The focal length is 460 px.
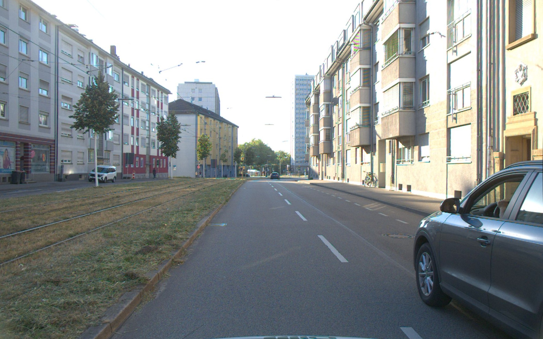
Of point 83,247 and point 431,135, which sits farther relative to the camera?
point 431,135

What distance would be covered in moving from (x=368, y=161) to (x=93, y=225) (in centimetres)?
2622

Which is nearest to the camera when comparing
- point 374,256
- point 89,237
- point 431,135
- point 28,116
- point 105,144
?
point 374,256

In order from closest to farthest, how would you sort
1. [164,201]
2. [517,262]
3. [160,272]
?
[517,262], [160,272], [164,201]

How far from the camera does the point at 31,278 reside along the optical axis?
5.94 meters

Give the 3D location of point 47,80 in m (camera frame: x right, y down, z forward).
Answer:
(-22.24, -7.98, 44.49)

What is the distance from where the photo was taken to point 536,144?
13936mm

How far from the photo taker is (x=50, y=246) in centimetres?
865

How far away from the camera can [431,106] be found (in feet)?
72.3

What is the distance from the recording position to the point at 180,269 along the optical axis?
6.96 meters

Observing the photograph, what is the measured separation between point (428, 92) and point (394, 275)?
1810cm

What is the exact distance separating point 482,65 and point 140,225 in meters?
13.4

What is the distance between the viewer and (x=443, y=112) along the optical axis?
20.6 m

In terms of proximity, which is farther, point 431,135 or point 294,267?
point 431,135

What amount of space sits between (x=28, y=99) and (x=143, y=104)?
34000 millimetres

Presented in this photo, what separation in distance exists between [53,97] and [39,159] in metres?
6.12

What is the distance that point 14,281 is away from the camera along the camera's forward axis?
5853 mm

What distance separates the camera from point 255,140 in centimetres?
7382

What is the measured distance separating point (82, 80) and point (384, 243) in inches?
2010

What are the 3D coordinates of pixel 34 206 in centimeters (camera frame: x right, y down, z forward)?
(-917, 143, 1737)

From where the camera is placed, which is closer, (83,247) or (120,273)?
(120,273)

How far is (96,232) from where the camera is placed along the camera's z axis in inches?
395

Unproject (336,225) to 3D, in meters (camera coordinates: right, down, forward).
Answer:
(1.58, 1.48, 11.98)
